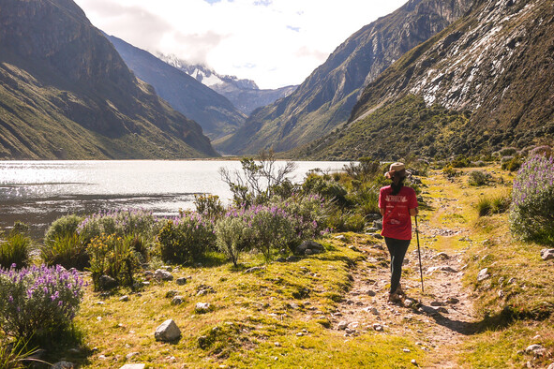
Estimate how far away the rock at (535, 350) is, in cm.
424.2
